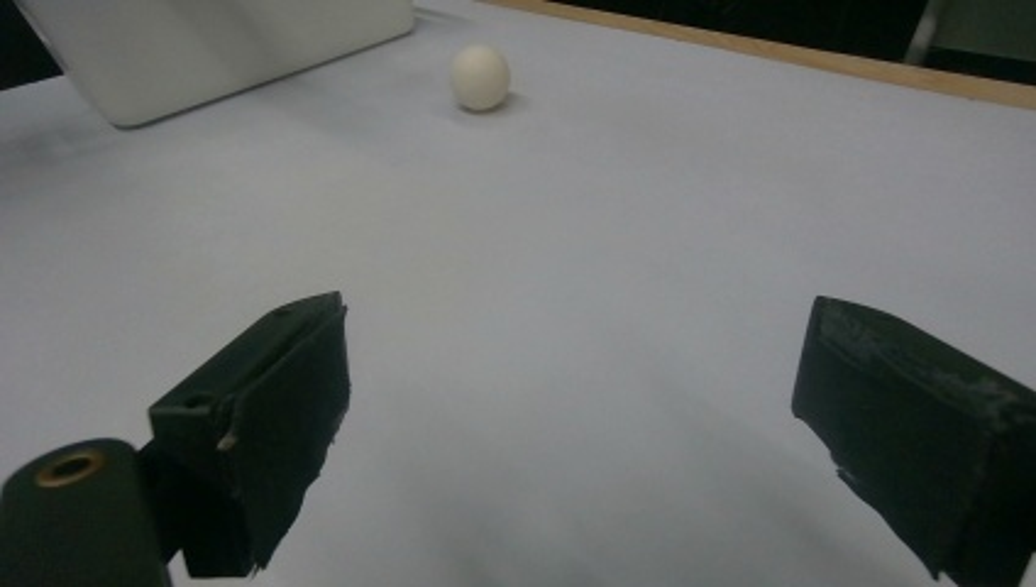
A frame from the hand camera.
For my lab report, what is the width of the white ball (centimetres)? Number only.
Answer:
3.6
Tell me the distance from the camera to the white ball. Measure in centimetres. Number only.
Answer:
33.0
